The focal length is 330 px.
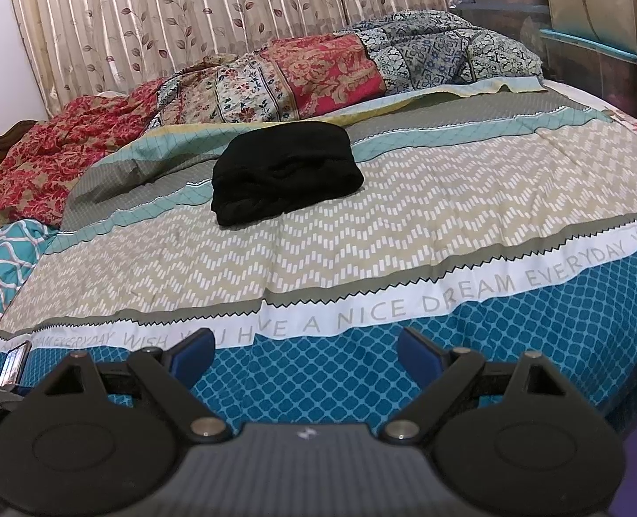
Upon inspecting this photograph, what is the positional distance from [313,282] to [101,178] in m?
0.775

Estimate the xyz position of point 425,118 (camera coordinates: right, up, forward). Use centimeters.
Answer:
(22.2, 28.8, 61.1)

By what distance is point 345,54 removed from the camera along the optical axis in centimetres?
71.6

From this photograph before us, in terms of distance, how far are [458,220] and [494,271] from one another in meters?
0.087

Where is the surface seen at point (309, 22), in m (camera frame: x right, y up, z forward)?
(-0.026, 1.012, 1.147)

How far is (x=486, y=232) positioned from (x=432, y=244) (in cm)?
6.1

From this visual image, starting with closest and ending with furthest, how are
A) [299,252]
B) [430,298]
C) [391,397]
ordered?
[391,397]
[430,298]
[299,252]

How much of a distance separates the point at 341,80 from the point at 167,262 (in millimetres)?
591

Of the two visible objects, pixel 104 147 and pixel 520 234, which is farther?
pixel 104 147

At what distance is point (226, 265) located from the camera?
1.355 ft

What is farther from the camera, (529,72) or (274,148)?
(529,72)

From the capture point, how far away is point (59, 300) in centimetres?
45.9

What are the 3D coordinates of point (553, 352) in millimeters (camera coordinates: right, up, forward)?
(182, -72, 198)

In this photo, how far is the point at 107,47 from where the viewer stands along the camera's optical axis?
3.378ft

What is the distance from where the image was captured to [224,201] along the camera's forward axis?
0.471m

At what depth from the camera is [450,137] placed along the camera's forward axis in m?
0.520

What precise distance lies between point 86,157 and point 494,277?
112.8 centimetres

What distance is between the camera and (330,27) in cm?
117.4

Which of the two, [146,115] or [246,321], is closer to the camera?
[246,321]

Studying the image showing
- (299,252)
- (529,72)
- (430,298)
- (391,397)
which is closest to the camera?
(391,397)

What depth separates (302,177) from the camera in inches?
18.03

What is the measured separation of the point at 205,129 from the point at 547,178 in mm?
706

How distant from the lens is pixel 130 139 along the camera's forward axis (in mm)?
901
